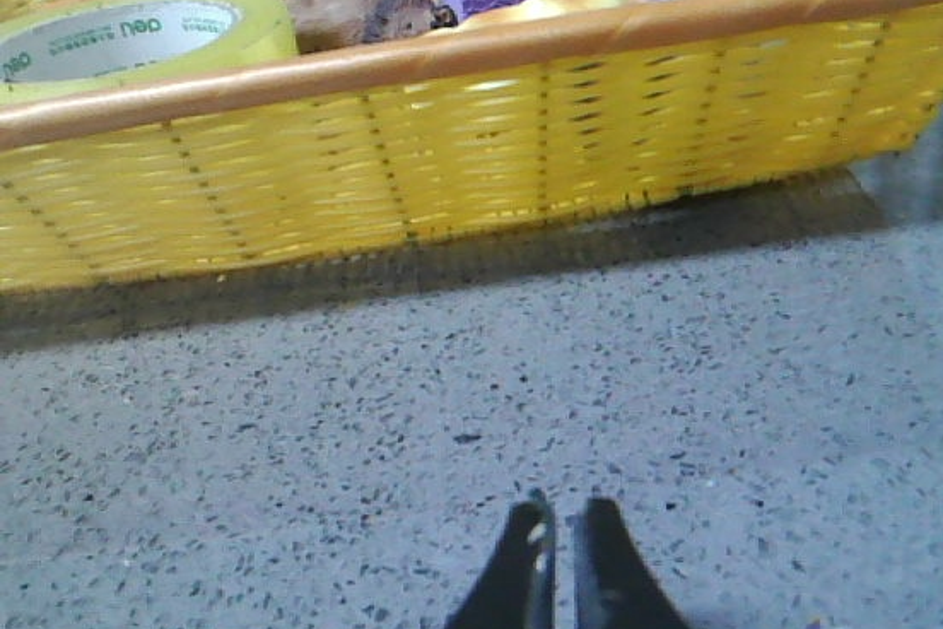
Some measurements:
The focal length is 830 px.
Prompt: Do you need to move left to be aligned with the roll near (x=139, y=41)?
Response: Yes.

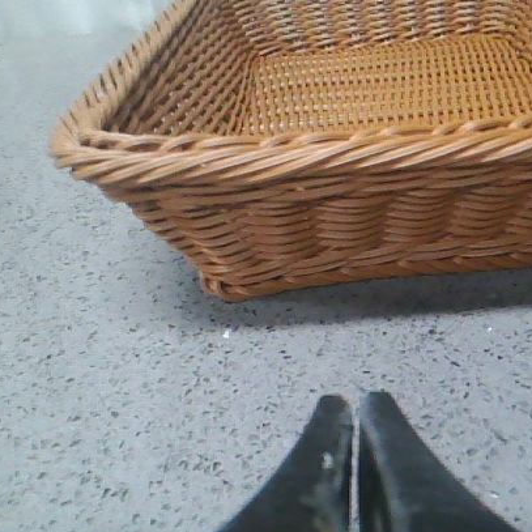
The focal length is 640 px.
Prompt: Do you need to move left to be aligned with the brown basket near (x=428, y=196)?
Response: No.

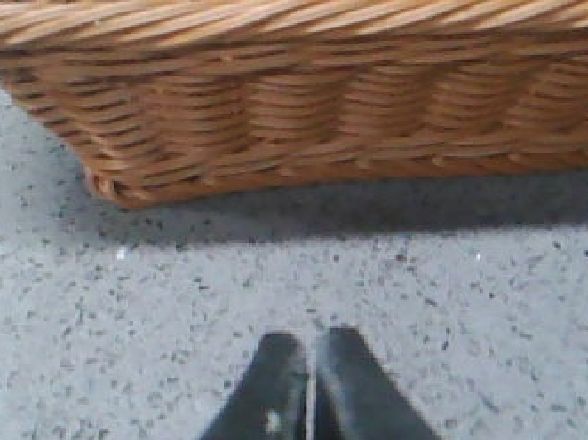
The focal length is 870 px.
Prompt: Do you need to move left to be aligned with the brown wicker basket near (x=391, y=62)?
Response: No.

